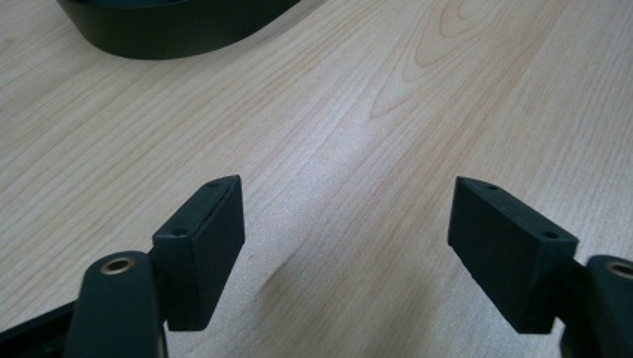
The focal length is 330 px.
What's the depth to point (562, 39)? Answer in a sentence. Answer: The estimated depth of point (562, 39) from the camera is 17.8 cm.
Seen from the camera, which is farther off, point (468, 166) or point (357, 36)? Answer in a sentence. Answer: Comparing point (357, 36) and point (468, 166), the more distant object is point (357, 36).
Compute the depth difference, point (384, 48) minus point (341, 136). Answer in a sentence. Answer: The extra depth of point (384, 48) over point (341, 136) is 3.1 cm.
depth from camera for point (175, 23)
Answer in a sentence. Answer: The camera is separated from point (175, 23) by 17.0 cm.
What depth would a depth sensor at the camera report for point (205, 203)? Answer in a sentence. Answer: The camera sees point (205, 203) at a depth of 8.1 cm.
